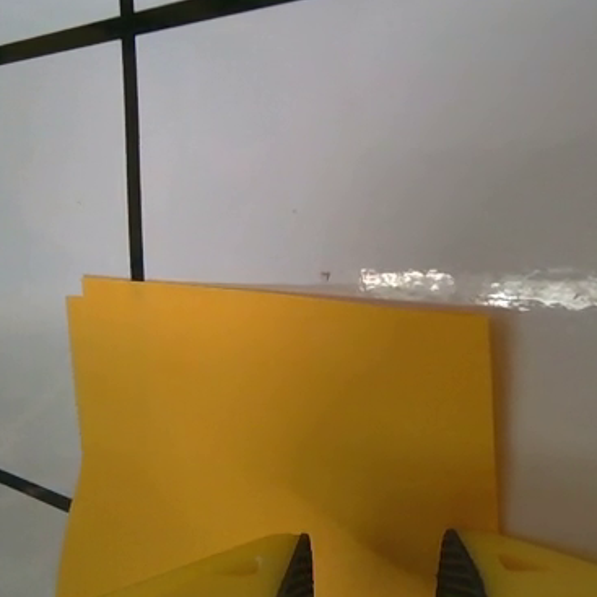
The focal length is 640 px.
The gripper needs to line up with the thin orange-yellow paper sheet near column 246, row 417; what side-to-side move does that take? In meters, please. left: 0.023 metres
How far into the scene is the thin orange-yellow paper sheet, counting from the camera? In meters, please. 0.111 metres
